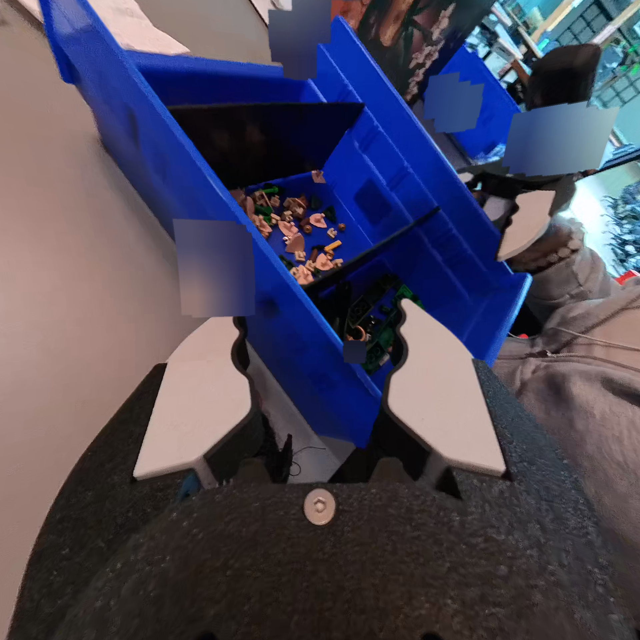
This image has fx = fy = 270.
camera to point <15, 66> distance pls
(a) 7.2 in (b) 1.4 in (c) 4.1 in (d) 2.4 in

a

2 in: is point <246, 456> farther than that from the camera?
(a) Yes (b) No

a

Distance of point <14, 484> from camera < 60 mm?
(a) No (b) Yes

a

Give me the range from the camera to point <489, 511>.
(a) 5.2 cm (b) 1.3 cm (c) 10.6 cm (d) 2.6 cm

a

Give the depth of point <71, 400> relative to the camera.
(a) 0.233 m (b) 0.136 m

b

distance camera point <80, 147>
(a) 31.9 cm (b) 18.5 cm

b

